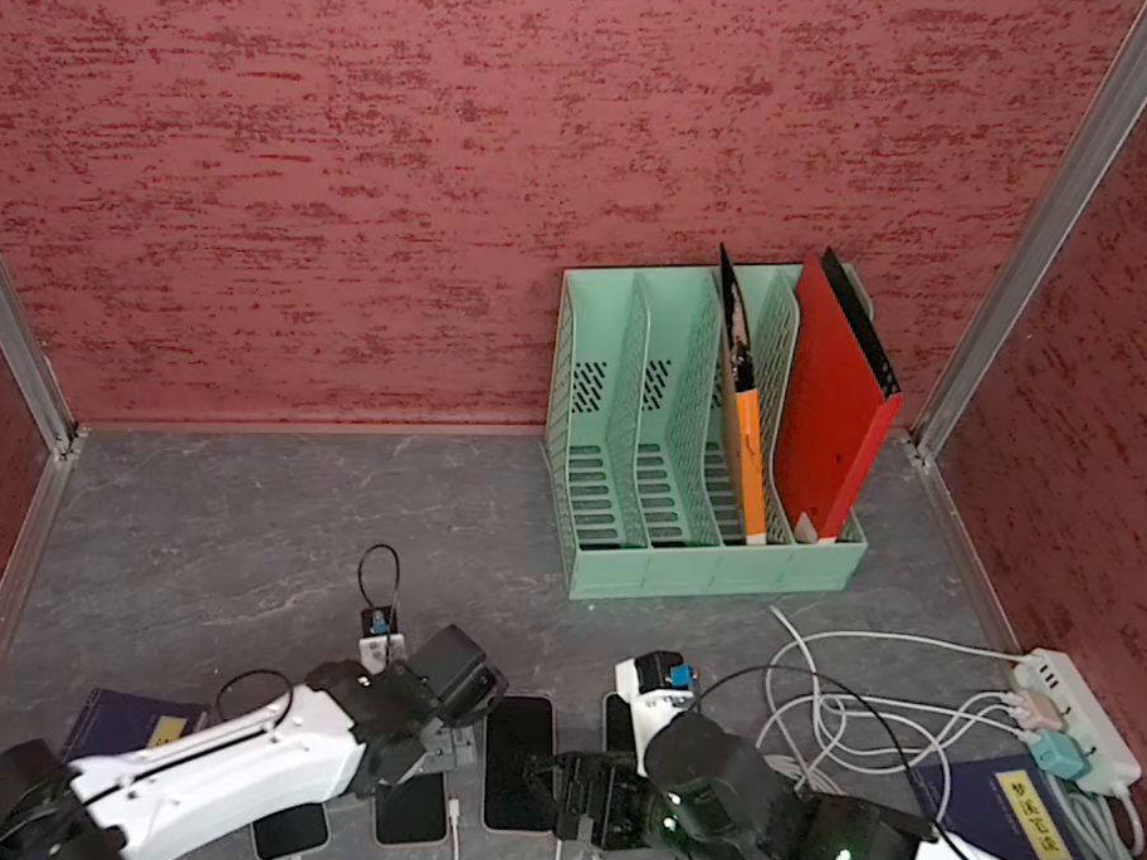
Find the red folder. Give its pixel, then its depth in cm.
(848, 407), 86.1 cm
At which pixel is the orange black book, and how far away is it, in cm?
(746, 444), 89.3 cm
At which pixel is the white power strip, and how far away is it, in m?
(1112, 766), 0.900 m
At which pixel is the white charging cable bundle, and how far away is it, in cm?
(836, 702), 93.8 cm
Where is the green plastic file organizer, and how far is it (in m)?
(648, 498), 1.155 m
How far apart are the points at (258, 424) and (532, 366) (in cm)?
38.7
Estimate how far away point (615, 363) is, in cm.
112.5
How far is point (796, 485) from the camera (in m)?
1.057
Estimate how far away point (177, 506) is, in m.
1.151
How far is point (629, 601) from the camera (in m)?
1.069
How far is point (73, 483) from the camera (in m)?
1.196
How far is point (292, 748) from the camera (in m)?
0.554
